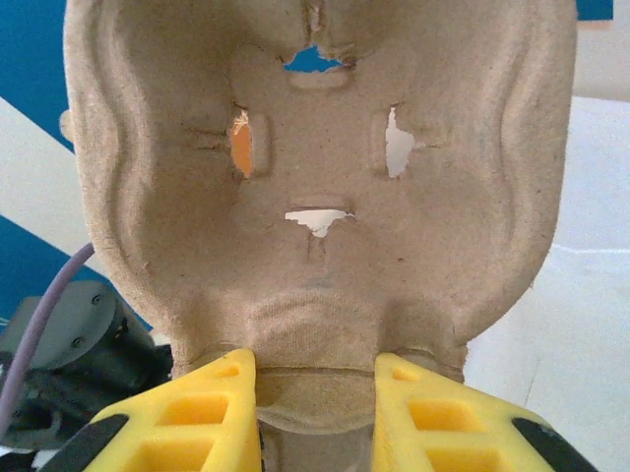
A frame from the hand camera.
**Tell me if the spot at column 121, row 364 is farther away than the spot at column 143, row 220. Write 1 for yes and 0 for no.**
1

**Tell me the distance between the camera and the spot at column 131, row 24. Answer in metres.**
~0.081 metres

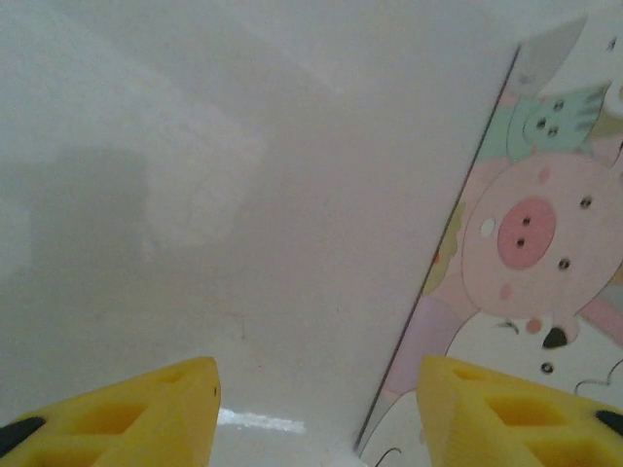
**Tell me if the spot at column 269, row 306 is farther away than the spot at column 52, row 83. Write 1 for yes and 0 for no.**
1

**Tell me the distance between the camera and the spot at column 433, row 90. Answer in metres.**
~0.159 metres

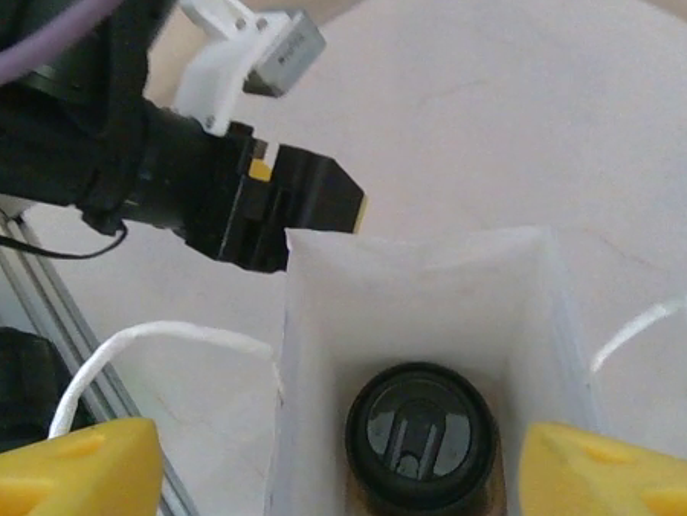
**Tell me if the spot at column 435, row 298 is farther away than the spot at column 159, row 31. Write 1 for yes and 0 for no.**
1

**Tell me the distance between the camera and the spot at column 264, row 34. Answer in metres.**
~0.274 metres

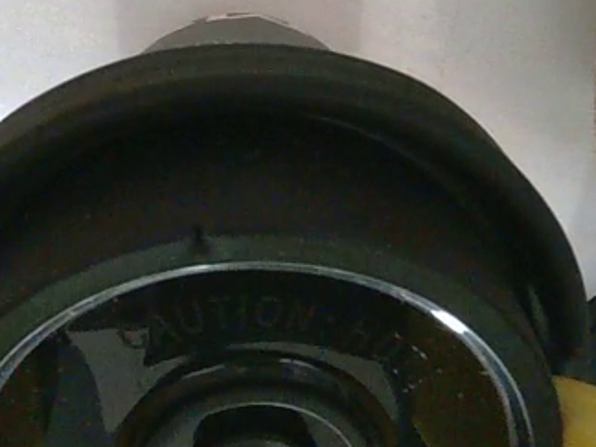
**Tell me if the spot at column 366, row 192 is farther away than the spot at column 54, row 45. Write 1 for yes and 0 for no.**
0

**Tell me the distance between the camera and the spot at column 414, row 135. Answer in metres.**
~0.081 metres

